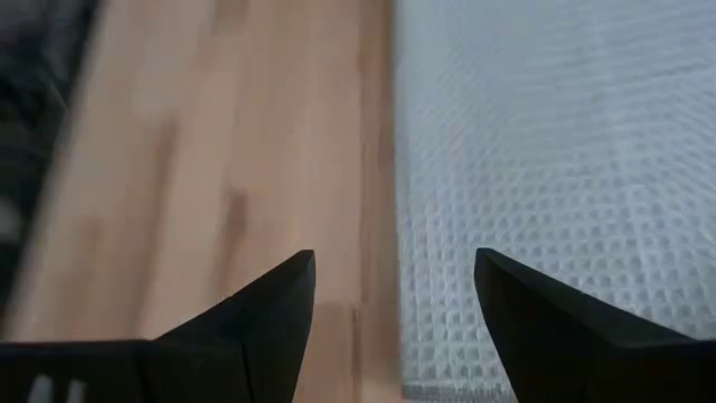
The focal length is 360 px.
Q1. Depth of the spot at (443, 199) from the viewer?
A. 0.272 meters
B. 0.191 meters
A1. B. 0.191 meters

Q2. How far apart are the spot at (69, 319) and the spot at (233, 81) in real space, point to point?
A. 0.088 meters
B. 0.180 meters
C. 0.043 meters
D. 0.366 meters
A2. B. 0.180 meters

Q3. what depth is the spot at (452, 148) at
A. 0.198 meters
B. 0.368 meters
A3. A. 0.198 meters

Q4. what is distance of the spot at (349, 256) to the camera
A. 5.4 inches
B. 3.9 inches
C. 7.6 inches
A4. C. 7.6 inches

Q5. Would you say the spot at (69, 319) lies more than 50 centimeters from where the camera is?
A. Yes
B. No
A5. B. No

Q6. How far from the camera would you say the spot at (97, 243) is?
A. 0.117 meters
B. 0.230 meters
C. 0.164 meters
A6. B. 0.230 meters

